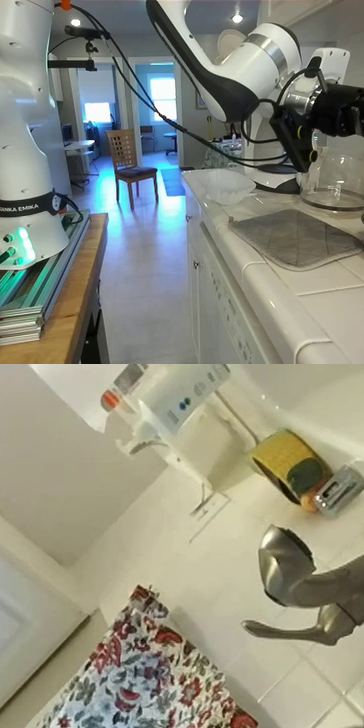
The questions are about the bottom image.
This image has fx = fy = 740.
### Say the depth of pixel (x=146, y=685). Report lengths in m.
0.99

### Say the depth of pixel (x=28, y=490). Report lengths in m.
1.60

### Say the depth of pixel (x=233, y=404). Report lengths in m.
1.34

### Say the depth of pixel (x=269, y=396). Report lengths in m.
1.10

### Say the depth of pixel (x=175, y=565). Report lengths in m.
1.32

